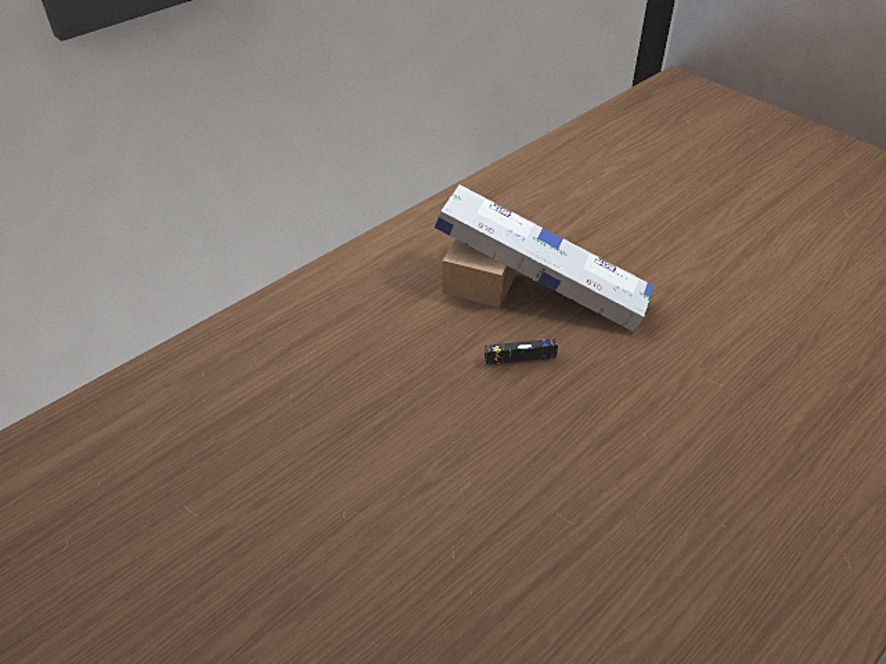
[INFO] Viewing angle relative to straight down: 46 deg
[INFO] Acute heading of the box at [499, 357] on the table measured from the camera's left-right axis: 8 deg
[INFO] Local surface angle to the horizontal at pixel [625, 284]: 18 deg
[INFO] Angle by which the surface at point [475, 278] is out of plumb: 0 deg
